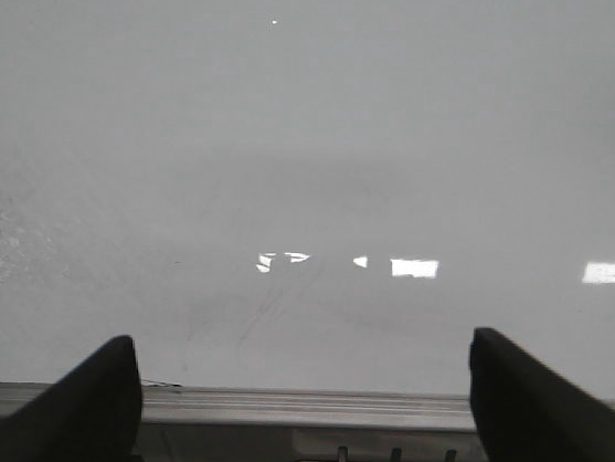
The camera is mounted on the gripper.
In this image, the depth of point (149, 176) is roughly 0.30 m.
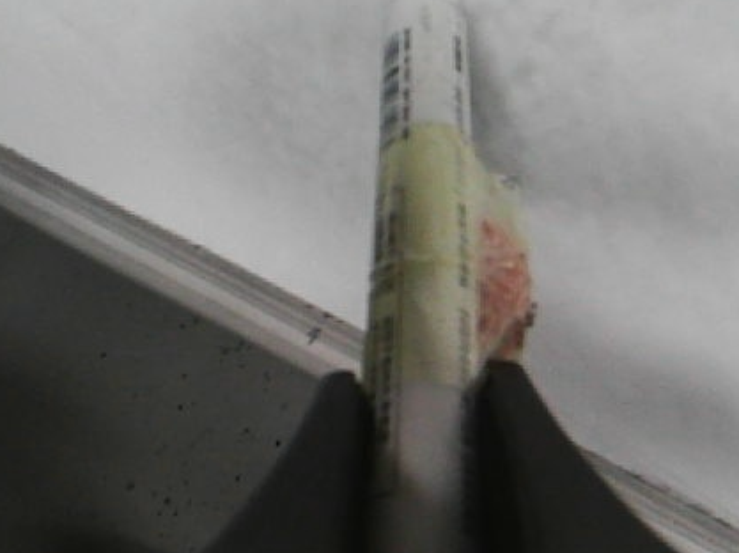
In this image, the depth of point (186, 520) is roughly 1.09 m.
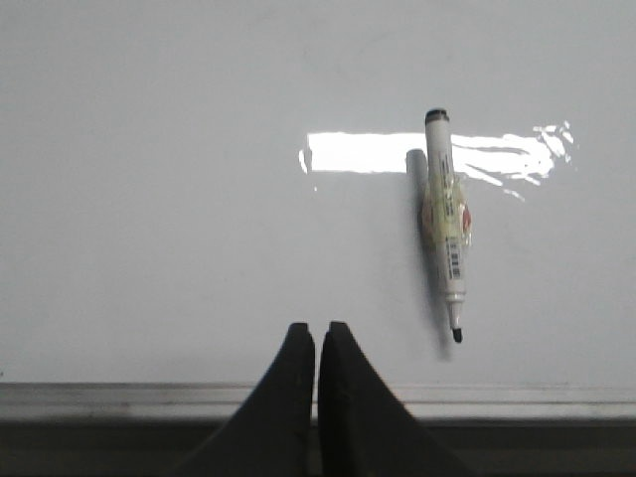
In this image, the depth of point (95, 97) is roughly 0.32 m.
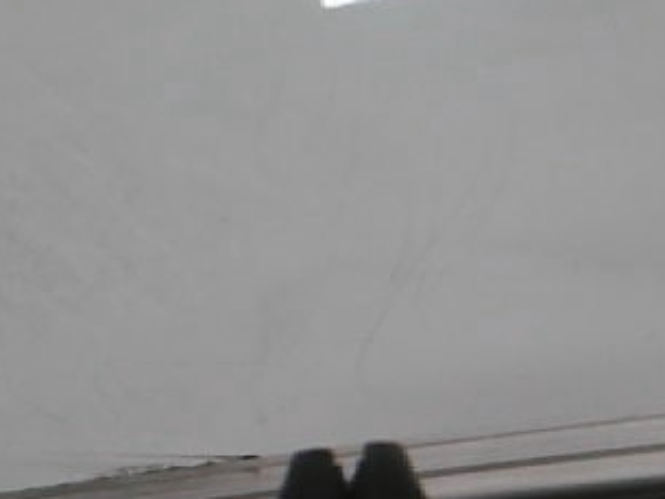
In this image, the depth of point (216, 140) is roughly 0.31 m.
